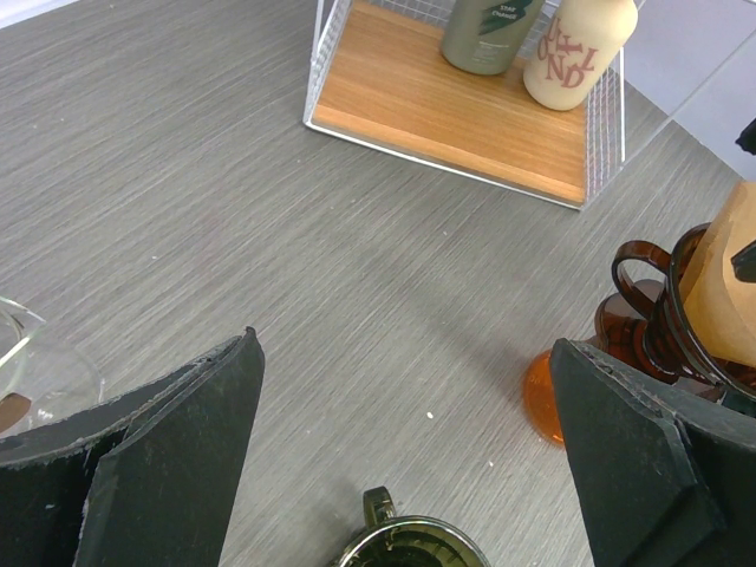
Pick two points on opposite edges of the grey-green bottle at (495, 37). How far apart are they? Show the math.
Real span ≈ 8.7 cm
Endpoints: (443, 37), (525, 37)
Span in pixels = 525 − 443 = 82 px
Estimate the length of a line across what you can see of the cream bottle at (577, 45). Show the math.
Real span ≈ 7.3 cm
Endpoints: (549, 25), (607, 67)
Span in pixels = √((607 − 549)² + (67 − 25)²) = 72 px
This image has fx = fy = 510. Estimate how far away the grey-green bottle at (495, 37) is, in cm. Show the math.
Depth = focal length × real span / span in pixels = 510 × 8.7 / 82 = 54.1 cm
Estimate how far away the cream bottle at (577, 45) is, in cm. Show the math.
Depth = focal length × real span / span in pixels = 510 × 7.3 / 72 = 51.7 cm
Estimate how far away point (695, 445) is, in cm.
7.6
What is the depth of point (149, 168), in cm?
43.7
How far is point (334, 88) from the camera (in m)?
0.51
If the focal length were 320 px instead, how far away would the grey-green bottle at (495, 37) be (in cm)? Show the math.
Depth = focal length × real span / span in pixels = 320 × 8.7 / 82 = 34.0 cm
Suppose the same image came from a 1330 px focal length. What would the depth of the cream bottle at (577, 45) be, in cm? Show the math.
Depth = focal length × real span / span in pixels = 1330 × 7.3 / 72 = 134.8 cm
